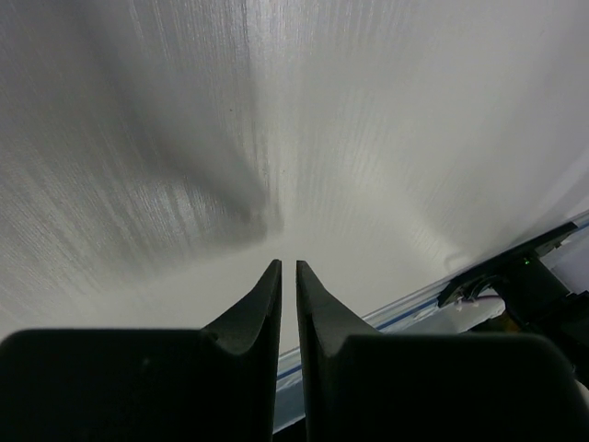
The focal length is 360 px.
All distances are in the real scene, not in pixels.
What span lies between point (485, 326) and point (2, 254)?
69.8cm

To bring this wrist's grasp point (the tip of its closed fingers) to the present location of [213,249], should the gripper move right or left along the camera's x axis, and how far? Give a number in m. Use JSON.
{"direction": "left", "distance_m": 0.030}

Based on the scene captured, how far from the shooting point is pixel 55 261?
0.367 feet

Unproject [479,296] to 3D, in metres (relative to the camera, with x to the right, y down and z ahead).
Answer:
(0.255, 0.101, 0.498)

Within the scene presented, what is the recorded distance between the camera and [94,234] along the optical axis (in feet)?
0.361

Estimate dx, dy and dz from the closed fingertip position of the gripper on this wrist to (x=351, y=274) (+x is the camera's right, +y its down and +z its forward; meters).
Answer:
(0.041, 0.017, 0.094)

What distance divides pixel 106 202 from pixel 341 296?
0.651ft

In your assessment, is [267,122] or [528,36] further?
[528,36]

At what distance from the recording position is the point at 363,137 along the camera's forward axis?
133 millimetres

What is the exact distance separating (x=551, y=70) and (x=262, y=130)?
0.136m

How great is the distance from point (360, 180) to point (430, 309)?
0.370 metres

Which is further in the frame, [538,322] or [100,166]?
[538,322]

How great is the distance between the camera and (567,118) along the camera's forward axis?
20.3 cm

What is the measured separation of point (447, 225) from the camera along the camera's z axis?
0.829 feet

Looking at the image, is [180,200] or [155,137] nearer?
[155,137]

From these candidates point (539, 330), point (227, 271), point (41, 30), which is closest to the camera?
point (41, 30)

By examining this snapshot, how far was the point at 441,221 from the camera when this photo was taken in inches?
9.51

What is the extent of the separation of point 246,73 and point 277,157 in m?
0.034

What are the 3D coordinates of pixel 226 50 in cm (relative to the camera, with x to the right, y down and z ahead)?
(-1.6, -4.1, 8.4)

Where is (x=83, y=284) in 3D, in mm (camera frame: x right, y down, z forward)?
(-75, 21, 126)

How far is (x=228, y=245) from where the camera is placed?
0.485 ft

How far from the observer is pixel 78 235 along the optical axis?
0.108 meters

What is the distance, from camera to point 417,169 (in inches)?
6.74

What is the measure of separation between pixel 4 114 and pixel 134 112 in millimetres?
25

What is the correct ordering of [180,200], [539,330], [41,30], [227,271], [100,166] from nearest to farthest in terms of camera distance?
[41,30], [100,166], [180,200], [227,271], [539,330]

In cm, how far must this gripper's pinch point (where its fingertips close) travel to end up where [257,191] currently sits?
3.7

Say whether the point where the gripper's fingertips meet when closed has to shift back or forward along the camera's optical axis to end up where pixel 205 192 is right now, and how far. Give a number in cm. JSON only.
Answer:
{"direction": "back", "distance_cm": 3.1}
